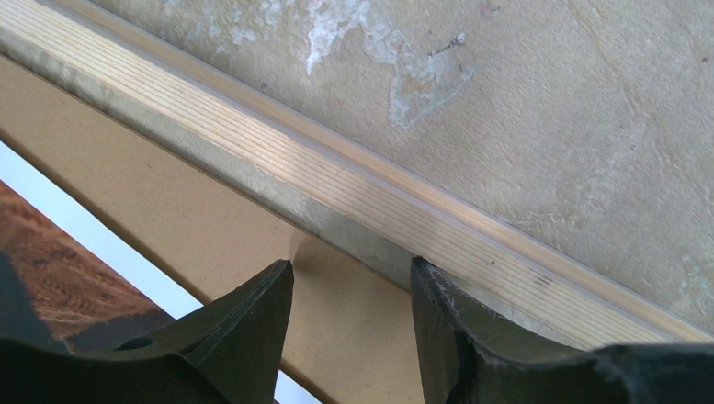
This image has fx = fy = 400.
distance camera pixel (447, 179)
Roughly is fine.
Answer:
14 cm.
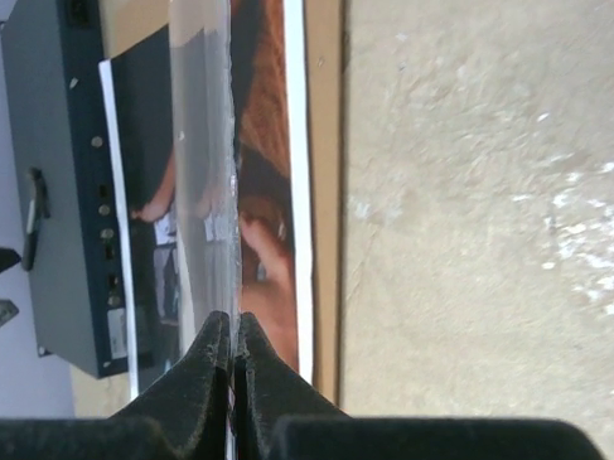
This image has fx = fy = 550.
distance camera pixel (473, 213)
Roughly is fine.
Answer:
24 cm.
